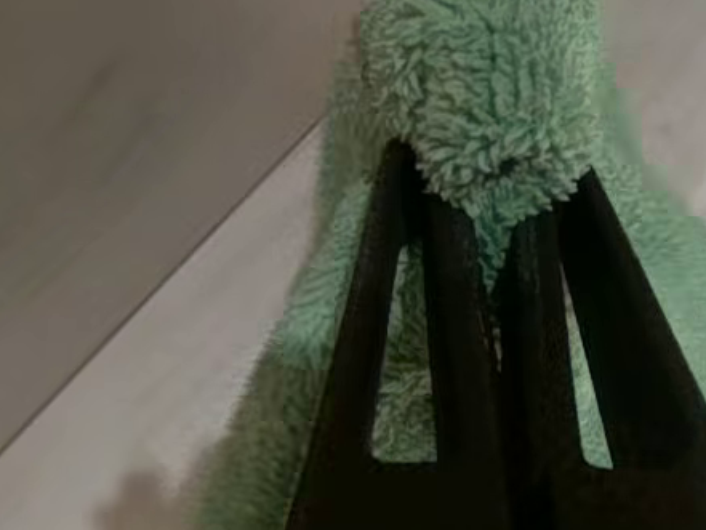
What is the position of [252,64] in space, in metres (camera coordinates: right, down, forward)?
(-0.027, -0.055, 0.281)

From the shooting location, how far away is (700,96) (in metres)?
0.303

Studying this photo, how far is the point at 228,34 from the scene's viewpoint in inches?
10.48

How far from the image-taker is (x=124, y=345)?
12.24 inches

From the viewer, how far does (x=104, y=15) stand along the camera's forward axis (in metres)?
0.229

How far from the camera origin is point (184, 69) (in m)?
0.261

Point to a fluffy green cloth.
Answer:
(484, 64)

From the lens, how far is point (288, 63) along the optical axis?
294mm

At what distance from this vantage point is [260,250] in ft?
1.030

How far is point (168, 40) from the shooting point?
25.1cm

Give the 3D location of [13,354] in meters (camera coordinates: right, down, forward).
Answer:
(-0.090, 0.023, 0.282)

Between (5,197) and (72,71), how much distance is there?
3.4 centimetres

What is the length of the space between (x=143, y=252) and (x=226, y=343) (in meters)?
0.036
